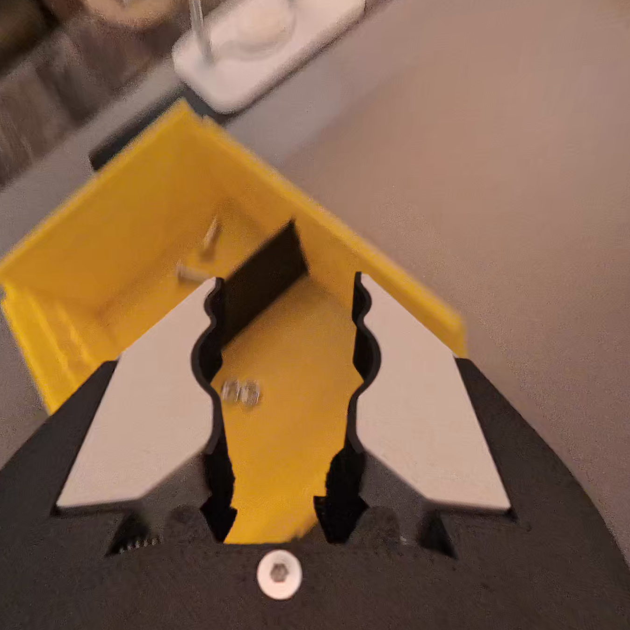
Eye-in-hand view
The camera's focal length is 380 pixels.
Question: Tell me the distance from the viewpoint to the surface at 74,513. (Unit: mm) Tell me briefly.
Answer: Relative to the camera, the surface at 74,513 sits at a depth of 60 millimeters.

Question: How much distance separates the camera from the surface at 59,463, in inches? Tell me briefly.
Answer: Along the camera's viewing axis, the surface at 59,463 is 2.6 inches out.

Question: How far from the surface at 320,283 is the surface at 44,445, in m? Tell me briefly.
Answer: The surface at 44,445 and the surface at 320,283 are 0.271 meters apart.

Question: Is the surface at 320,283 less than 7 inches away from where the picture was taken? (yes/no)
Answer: No

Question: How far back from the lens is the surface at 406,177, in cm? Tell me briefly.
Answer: The surface at 406,177 has a depth from the camera of 35.2 centimeters.

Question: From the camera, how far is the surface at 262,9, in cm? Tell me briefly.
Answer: The distance from the camera to the surface at 262,9 is 48.0 centimeters.

